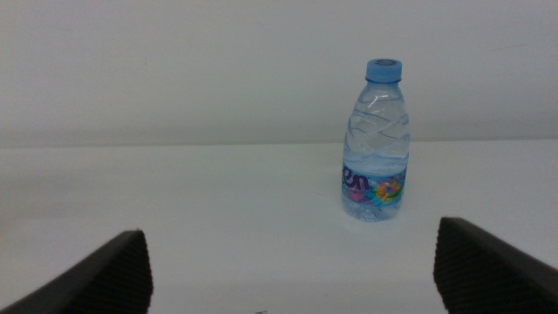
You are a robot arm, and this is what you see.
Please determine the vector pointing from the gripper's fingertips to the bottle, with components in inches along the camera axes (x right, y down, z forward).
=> (3.6, -2.1, 9.9)
